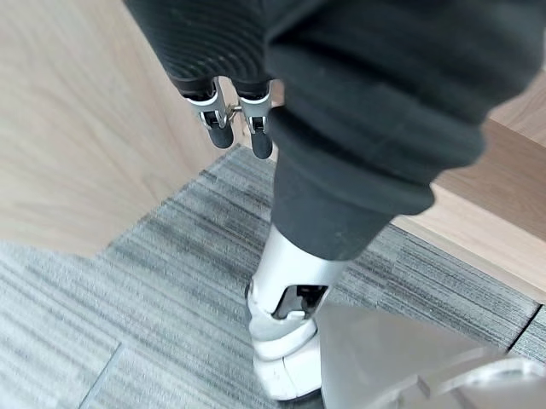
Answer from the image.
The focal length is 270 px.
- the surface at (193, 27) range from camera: 0.069 m
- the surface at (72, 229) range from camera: 0.440 m
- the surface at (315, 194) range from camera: 0.065 m
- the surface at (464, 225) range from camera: 0.591 m
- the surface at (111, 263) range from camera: 0.587 m
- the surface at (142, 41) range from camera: 0.297 m
